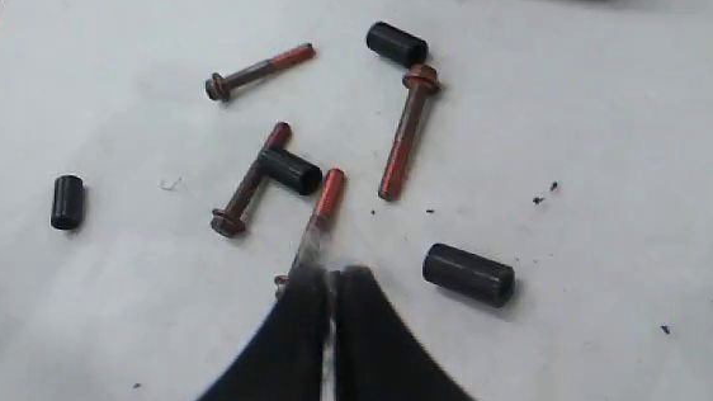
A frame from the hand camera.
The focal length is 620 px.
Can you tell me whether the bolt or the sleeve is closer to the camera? sleeve
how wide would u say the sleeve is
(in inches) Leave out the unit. 0.7
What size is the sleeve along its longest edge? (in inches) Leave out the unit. 1.5
